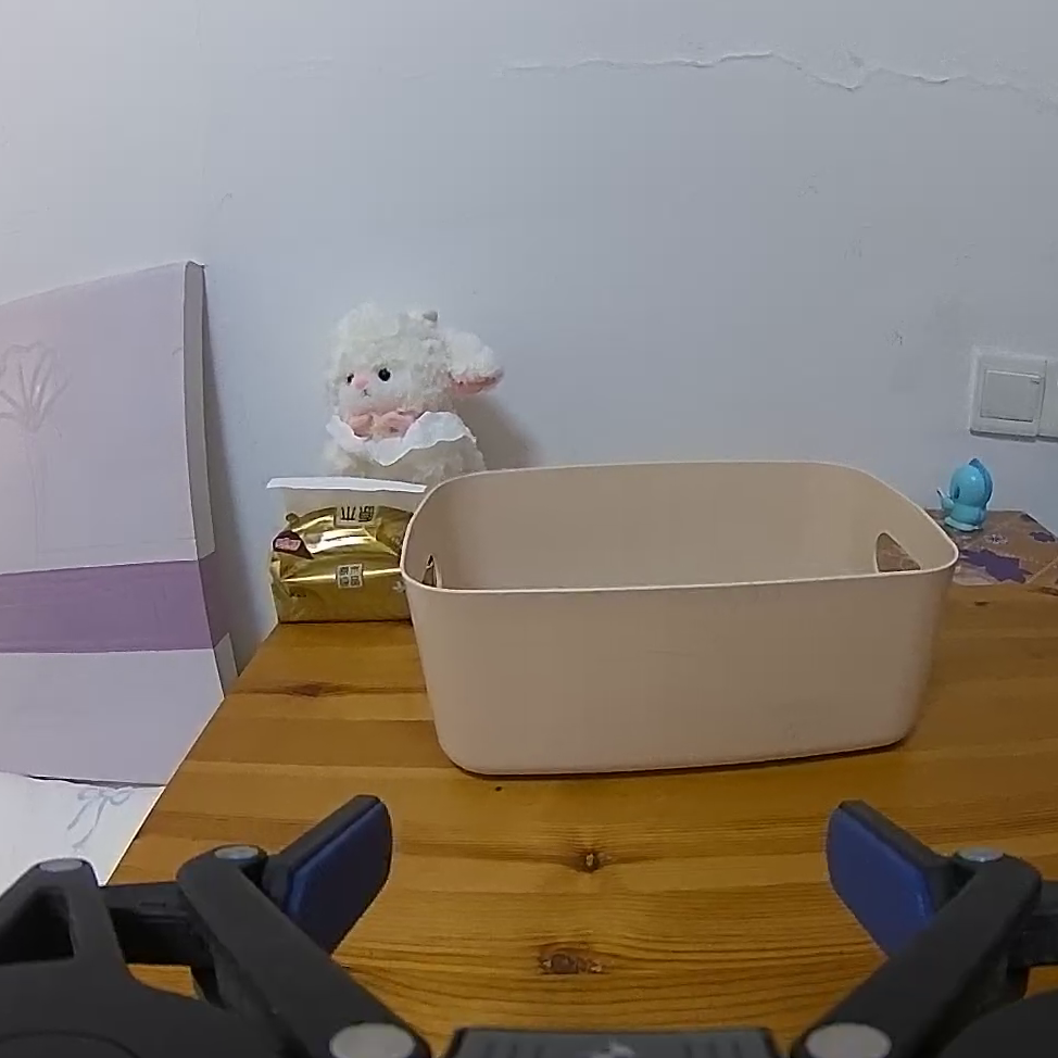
**Question:** Width of the beige plastic bin greater than 0.6 m?
**Answer:** no

**Question:** Let me know the depth of the beige plastic bin. In m, please. Tell me briefly.
**Answer:** The beige plastic bin lies at roughly 0.374 m from the camera.

